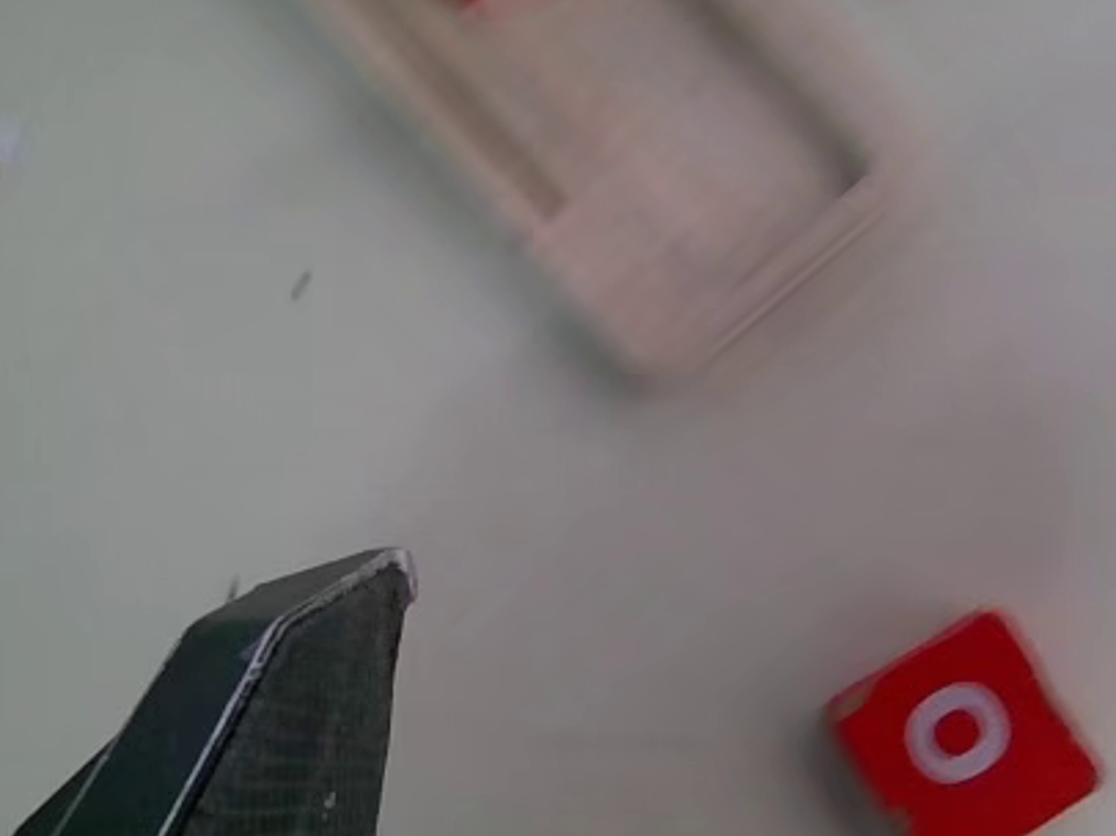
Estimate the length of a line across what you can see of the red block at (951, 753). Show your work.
Physical size ≈ 2.9 cm
Endpoints: (878, 799), (1049, 693)
Size in the image = √((1049 - 878)² + (799 - 693)²) = 201 px
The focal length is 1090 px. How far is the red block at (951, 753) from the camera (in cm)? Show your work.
Distance = focal length · physical size / size in the image = 1090 · 2.9 / 201 = 15.7 cm
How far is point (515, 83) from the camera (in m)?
0.176
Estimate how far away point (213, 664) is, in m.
0.071
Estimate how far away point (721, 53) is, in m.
0.178
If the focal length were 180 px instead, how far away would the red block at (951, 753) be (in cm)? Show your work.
Distance = focal length · physical size / size in the image = 180 · 2.9 / 201 = 2.6 cm
